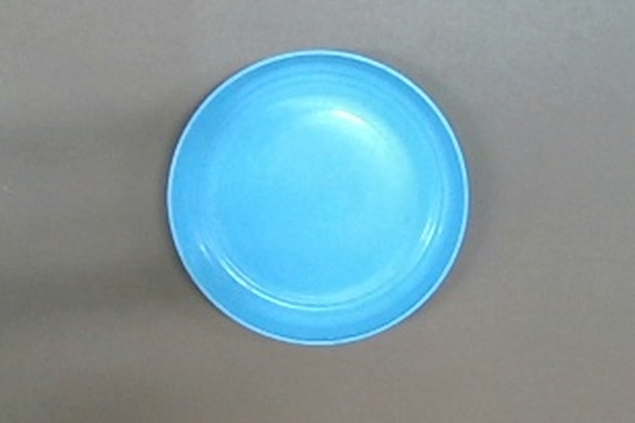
**Question:** In the real world, how wide is the plate at (317, 175)?
[a] 0.198 m [b] 1.875 m [c] 0.419 m [d] 0.886 m
**Answer:** [a] 0.198 m

**Question:** From the camera, how far is the plate at (317, 175)?
[a] 1.509 m [b] 1.068 m [c] 0.534 m [d] 0.755 m
**Answer:** [c] 0.534 m

